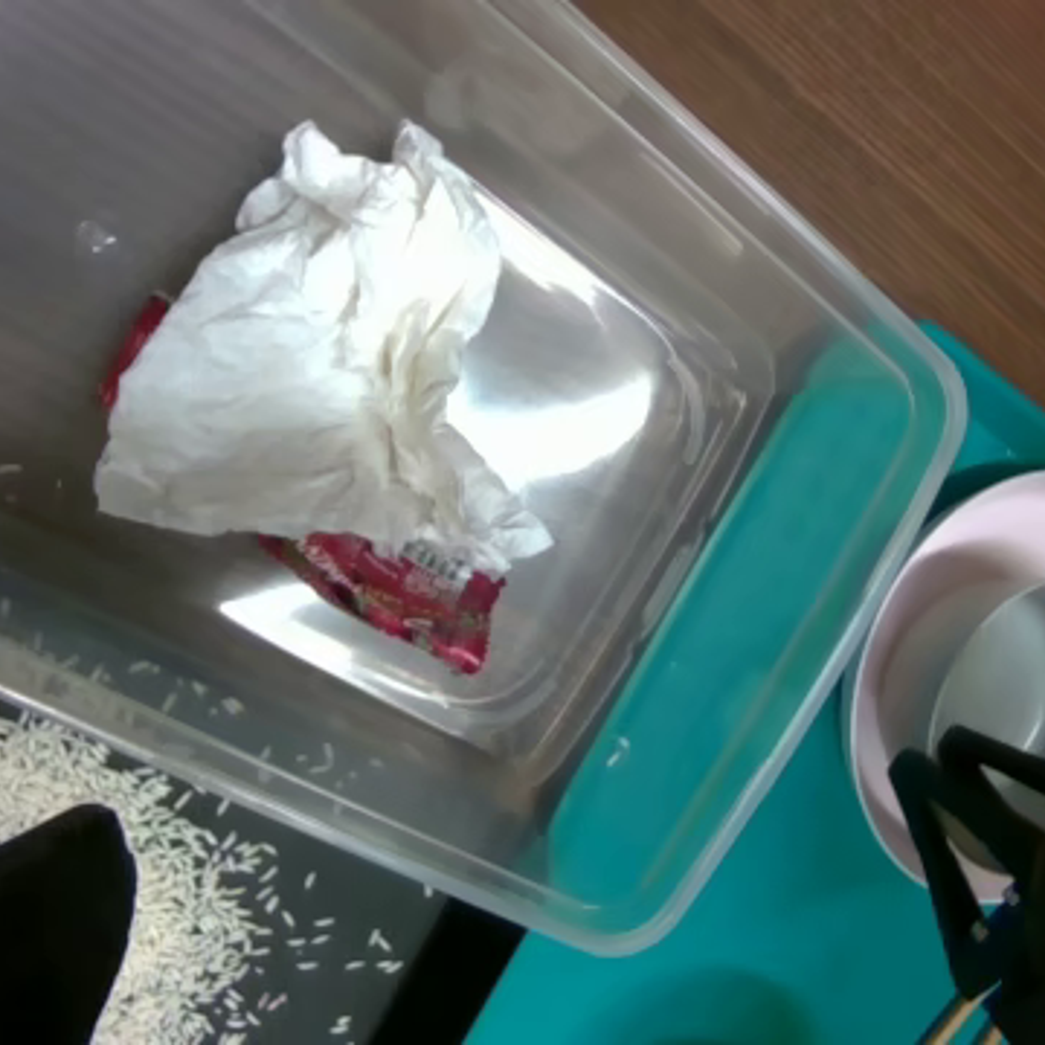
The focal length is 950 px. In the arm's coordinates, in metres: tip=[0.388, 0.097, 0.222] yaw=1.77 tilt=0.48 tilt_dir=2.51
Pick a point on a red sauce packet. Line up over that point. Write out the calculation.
Red sauce packet: pixel (413, 593)
Going straight down, the gripper lands at: (346, 555)
Error right in the image ≈ 0.019 m
Error up in the image ≈ -0.012 m
Image right, in the arm's axes = (cos(yaw), sin(yaw)) = (cos(1.77), sin(1.77)) = (-0.198, 0.980)
Image up, in the arm's axes = (-sin(yaw), cos(yaw)) = (-0.980, -0.198)
Move = error right * image right + error up * image up = 0.019 * (-0.198, 0.980) + (-0.012) * (-0.980, -0.198) = (0.008, 0.021) m
Goal = tip + move = (0.388, 0.097) + (0.008, 0.021) = (0.396, 0.118) m
Distance to move = sqrt(0.008^2 + 0.021^2) = 0.022 m
Lined up before the move (within 0.02 m)? 0.022 >= 0.02, so no
